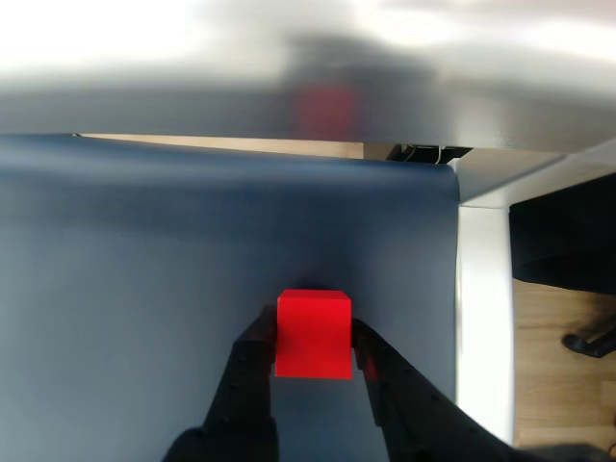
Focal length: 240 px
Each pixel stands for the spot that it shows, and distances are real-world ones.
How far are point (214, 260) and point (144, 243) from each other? Close to 4.6 centimeters.
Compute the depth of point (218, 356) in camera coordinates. It's roughly 15.6 centimeters from the lens.
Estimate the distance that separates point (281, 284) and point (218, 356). It comes to 6.3 centimeters.
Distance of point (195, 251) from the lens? Depth: 15.5 centimeters.
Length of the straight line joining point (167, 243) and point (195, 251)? Best guess: 1.9 centimeters.
